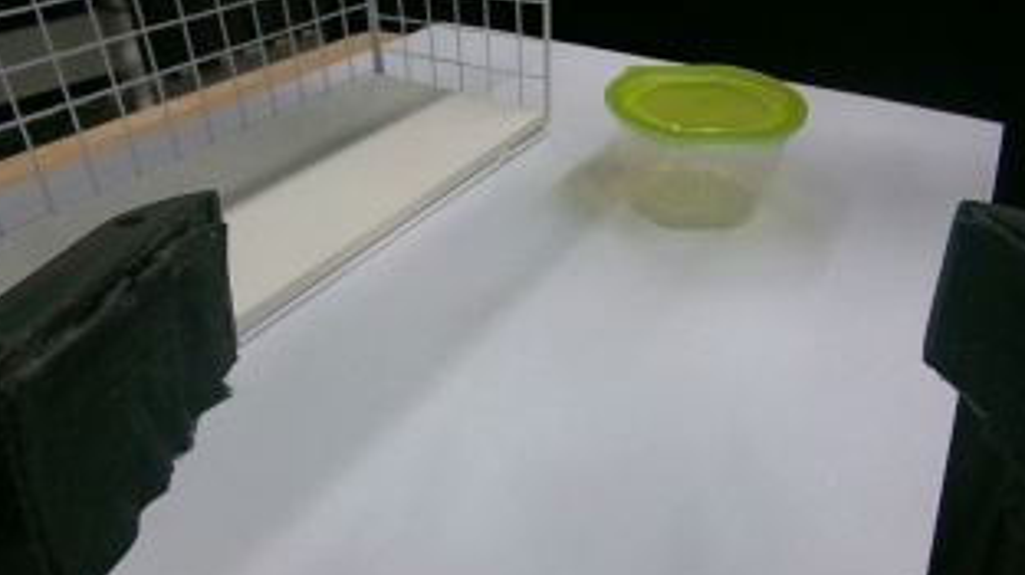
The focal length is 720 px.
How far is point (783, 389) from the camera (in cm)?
28.0
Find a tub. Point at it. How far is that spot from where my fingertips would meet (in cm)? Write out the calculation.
Where the fingertips would meet: at (573, 245), depth ≈ 11.4 cm
Tub: at (704, 146), depth ≈ 34.5 cm
Forward = object depth - fingertip depth = 34.5 - 11.4 = 23.1 cm
Right of the fingertips ≈ 8.3 cm
Down from the fingertips ≈ -3.2 cm
Straight-line distance = √(forward² + right² + down²) = √(23.1² + 8.3² + (-3.2)²) = 24.8 cm
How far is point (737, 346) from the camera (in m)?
0.30
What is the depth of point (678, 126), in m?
0.35
